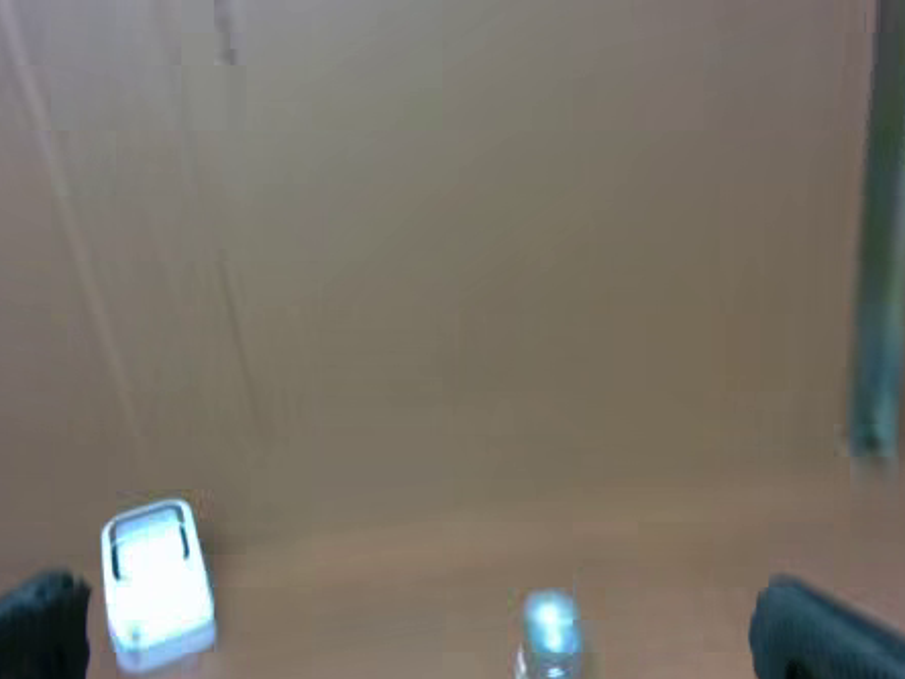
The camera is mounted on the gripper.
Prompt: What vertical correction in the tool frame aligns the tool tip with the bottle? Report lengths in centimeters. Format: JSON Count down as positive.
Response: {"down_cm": 21.4}

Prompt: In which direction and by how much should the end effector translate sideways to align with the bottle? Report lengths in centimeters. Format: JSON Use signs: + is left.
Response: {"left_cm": -5.9}

